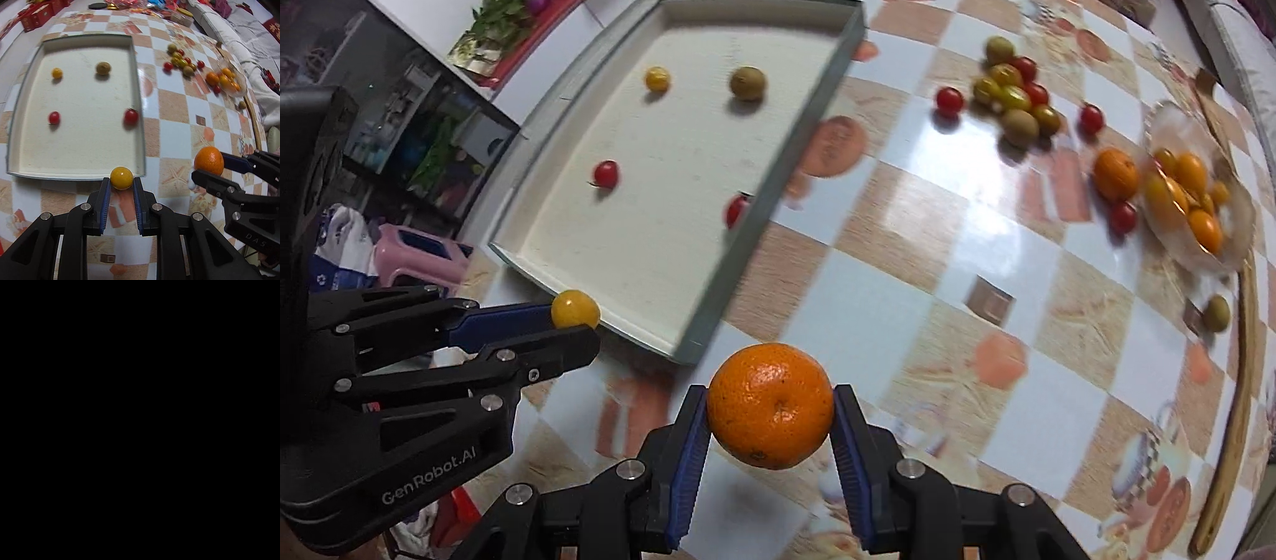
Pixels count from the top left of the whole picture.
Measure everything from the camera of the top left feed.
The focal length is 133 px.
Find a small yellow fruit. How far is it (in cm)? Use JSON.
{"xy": [122, 177], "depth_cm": 11.6}
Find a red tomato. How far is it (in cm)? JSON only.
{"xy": [54, 117], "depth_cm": 18.6}
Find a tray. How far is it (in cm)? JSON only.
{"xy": [140, 108], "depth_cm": 19.1}
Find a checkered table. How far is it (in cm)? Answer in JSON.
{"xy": [172, 133], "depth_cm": 22.3}
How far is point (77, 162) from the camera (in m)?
0.195
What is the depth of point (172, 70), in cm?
25.3
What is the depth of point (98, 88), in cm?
21.9
